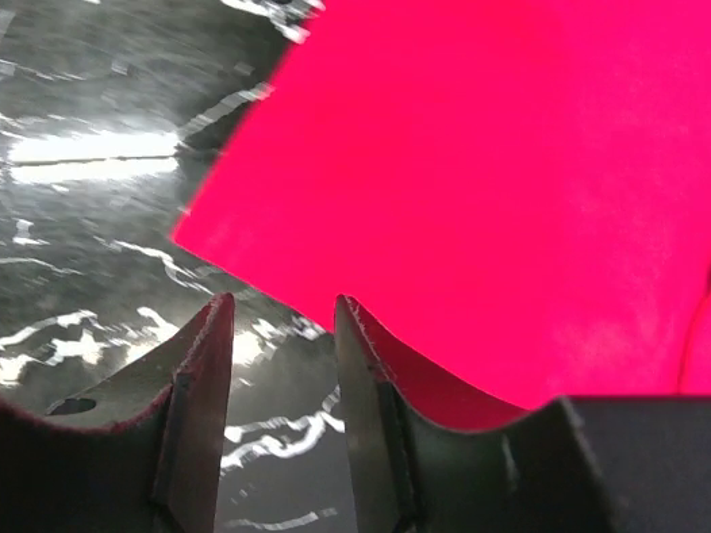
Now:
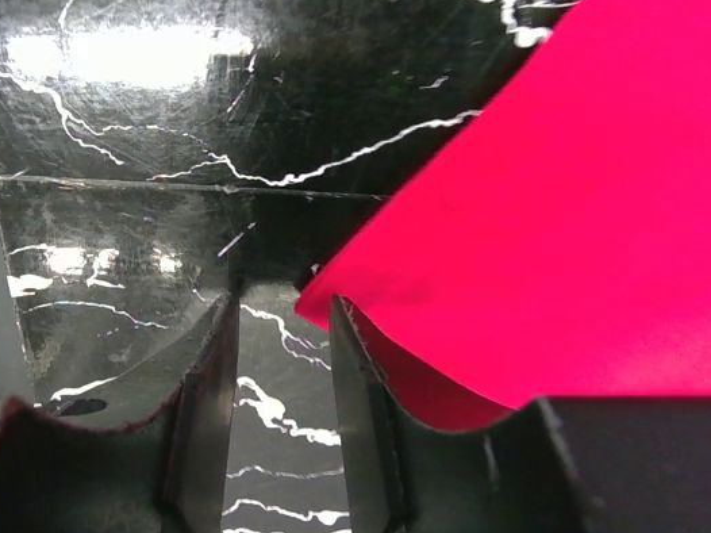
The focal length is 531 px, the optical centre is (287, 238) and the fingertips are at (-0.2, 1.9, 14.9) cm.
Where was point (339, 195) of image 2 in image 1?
[190, 151]
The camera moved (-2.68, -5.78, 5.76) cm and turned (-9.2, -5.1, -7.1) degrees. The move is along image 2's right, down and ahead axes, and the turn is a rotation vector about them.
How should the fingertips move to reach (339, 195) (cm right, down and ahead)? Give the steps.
Match in image 1: (190, 151)
Lens distortion: small
Without the rotation = (190, 151) rotated by (9.2, 5.1, 7.1) degrees = (252, 53)
Disparity in y = 53 - 195 = -142 px
Pixels from centre = 53 - 238 = -185 px
Depth = (focal length × move down - pixels from centre × move ahead) / disparity = (531 × (-5.78) - (-185) × 5.76) / (-142) = (-3069.18 - (-1065.6)) / (-142) = -2003.58 / (-142) = 14.1 cm
Right of the camera = (x - centre x) × depth / focal length = (339 - 287) × 14.1 / 531 = 1.4 cm
Down from the camera = (y - centre y) × depth / focal length = (195 - 238) × 14.1 / 531 = -1.1 cm
From the fingertips = (right, down, depth) - fingertips = (1.4, -1.1, 14.1) - (-0.2, 1.9, 14.9) = (1.6, -3.0, -0.8) cm
If I closed now, would that point be between the fingertips? no
